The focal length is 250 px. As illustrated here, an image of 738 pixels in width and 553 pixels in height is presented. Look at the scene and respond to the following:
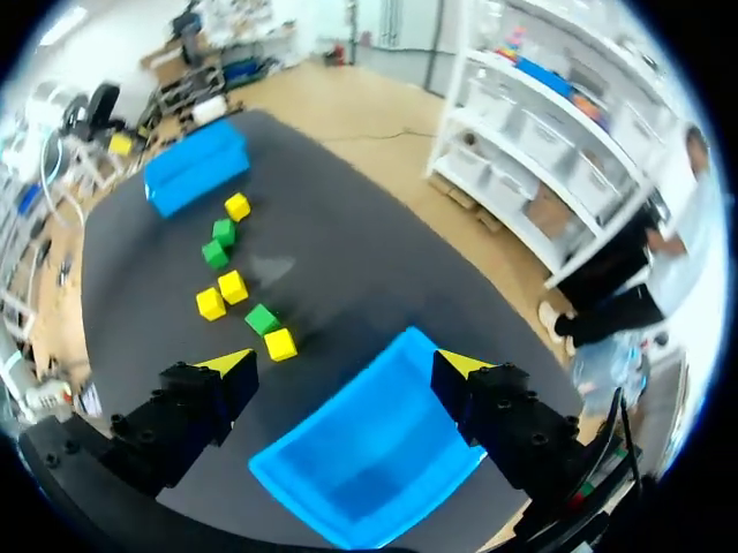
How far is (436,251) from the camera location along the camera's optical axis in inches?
14.68

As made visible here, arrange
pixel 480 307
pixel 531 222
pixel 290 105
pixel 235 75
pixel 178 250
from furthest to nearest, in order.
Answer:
pixel 235 75, pixel 290 105, pixel 531 222, pixel 178 250, pixel 480 307

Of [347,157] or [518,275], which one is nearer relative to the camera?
[518,275]

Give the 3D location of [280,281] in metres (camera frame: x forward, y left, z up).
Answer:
(0.339, 0.105, -0.018)

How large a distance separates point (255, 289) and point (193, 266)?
0.434ft

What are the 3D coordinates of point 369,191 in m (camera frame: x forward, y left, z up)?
(0.432, -0.028, 0.142)

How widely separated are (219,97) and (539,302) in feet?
10.78

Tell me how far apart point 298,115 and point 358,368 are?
245.5 cm

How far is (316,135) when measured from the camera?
182.1 centimetres

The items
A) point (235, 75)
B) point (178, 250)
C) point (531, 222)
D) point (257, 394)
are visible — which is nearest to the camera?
point (257, 394)

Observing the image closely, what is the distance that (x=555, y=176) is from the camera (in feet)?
2.73

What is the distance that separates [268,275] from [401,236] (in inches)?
8.47

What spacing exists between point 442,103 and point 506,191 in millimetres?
1994

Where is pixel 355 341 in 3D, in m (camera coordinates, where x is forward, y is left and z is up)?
(0.302, -0.002, -0.093)

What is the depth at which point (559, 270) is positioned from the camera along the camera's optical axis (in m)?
1.06

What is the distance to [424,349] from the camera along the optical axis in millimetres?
237

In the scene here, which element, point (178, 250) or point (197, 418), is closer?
point (197, 418)

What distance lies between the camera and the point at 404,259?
0.36m

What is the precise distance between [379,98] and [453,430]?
115.63 inches

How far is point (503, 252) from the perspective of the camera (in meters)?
1.30

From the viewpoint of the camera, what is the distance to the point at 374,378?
27.6cm

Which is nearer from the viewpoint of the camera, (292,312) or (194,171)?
(292,312)

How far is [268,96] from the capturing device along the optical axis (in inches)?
92.59
